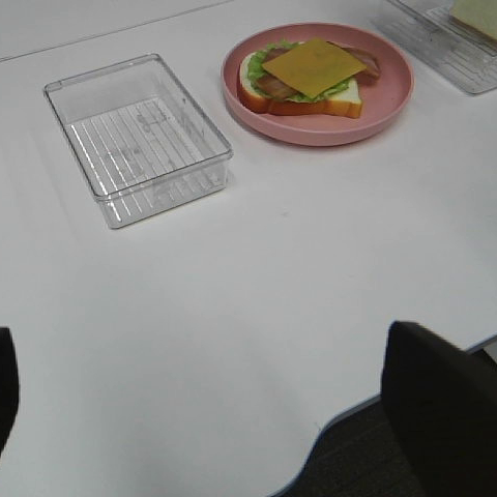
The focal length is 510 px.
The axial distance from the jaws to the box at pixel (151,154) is 0.43m.
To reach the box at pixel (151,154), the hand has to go left.
